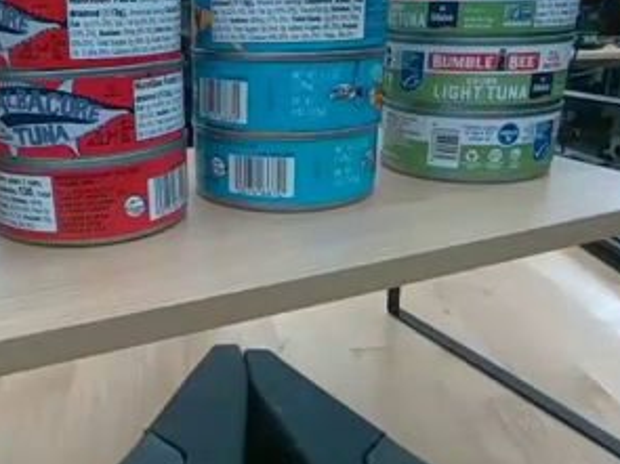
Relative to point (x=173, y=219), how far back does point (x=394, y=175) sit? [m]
0.079
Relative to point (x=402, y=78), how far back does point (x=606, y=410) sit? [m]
0.086
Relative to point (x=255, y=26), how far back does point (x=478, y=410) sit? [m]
0.150
